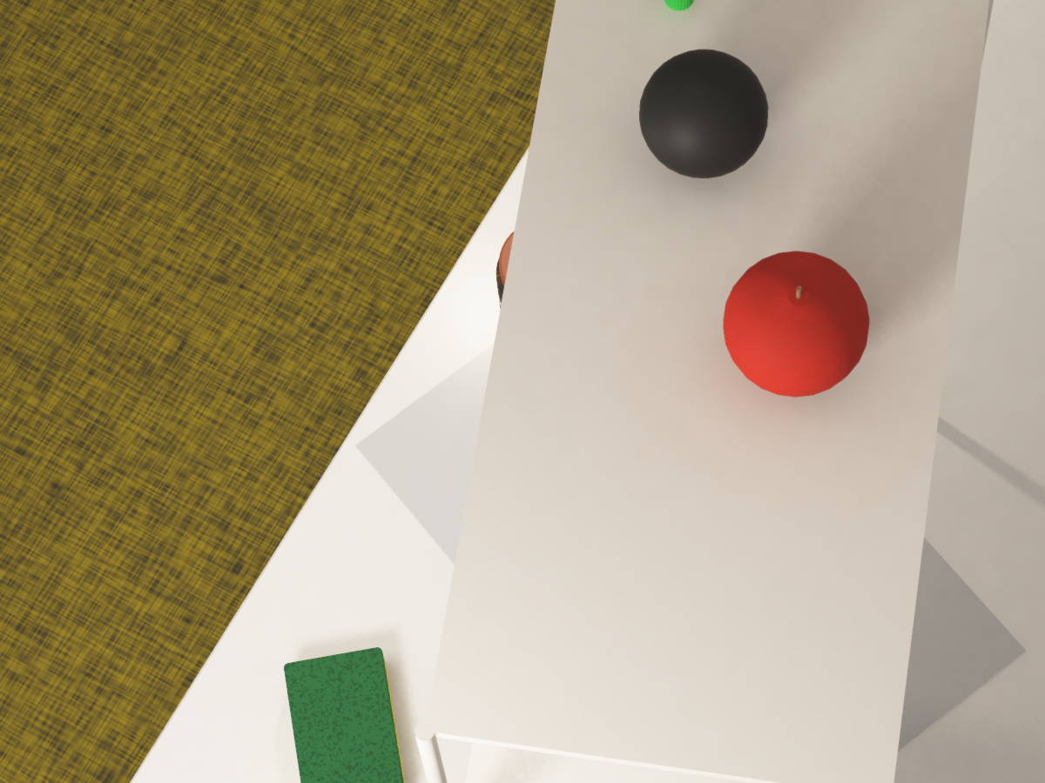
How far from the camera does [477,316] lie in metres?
2.419

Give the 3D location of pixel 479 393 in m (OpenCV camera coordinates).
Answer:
(-0.032, 0.002, 2.394)

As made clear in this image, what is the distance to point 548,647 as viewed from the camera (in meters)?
1.588

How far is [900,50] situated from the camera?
1706 mm

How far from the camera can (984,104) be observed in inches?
97.17

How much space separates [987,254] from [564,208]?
0.810 meters

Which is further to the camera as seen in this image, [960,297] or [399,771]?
[960,297]

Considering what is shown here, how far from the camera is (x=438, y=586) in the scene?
7.672ft

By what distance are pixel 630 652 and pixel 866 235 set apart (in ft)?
0.842

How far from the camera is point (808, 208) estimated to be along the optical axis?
1.673 meters

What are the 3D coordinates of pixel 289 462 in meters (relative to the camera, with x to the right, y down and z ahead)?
(-0.221, 0.067, 3.050)

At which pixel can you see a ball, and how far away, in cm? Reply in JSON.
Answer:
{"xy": [704, 113], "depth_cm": 162.6}

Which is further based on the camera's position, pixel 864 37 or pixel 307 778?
pixel 307 778

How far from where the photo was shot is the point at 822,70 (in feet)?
5.589

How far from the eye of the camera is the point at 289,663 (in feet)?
7.495

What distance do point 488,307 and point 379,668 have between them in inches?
12.03

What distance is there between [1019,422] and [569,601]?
847 millimetres
